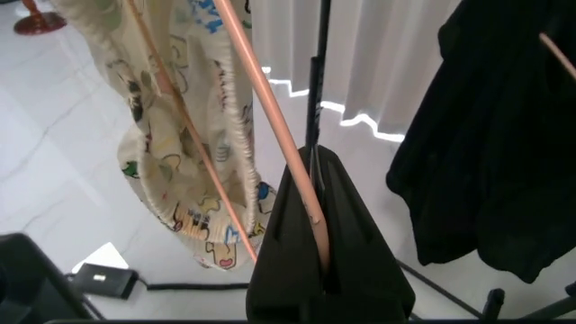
Estimate depth: point <85, 150>.
1.49 m.
Camera-to-point <75, 73> range?
1.89 m.
What's the distance to point <317, 93> from the camera position?
0.74 m.
i need the depth for point <476, 302>
1.02 m.
For this image, determine the depth of point <413, 61>.
1.24 m.
Check if point <408, 88> is closer to camera than point <88, 131>.
Yes.
Say how far point <85, 150> is from point <75, 73>.
0.75 m.
